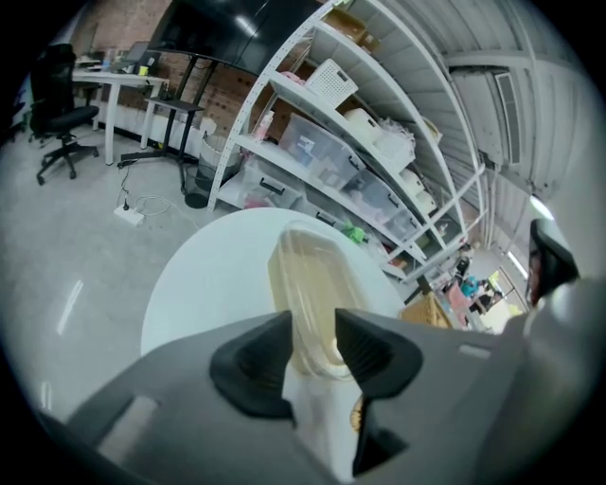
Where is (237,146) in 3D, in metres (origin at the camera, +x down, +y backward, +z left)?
(-0.769, -0.947, 0.575)

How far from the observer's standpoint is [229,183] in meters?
1.063

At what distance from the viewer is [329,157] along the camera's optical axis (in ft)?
2.588

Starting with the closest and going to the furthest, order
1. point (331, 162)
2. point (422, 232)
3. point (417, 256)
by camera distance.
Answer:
point (331, 162) < point (422, 232) < point (417, 256)

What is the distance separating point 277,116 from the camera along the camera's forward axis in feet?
3.401

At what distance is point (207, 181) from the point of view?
97.5 cm

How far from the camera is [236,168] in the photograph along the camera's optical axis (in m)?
1.165

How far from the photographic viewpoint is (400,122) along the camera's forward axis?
0.877m

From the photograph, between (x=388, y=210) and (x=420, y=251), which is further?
(x=420, y=251)

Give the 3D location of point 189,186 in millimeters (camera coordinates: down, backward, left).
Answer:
(-405, -814, 857)

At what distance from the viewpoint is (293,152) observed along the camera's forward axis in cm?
95.2

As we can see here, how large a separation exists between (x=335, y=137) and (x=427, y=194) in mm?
1138

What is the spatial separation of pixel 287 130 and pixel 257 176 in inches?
19.21

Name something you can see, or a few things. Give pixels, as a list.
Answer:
- round white tabletop (209,285)
- clear tray (308,276)

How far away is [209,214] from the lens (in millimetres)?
946

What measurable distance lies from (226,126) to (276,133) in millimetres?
500

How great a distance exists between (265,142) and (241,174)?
0.478 m

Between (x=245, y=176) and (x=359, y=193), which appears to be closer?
(x=245, y=176)
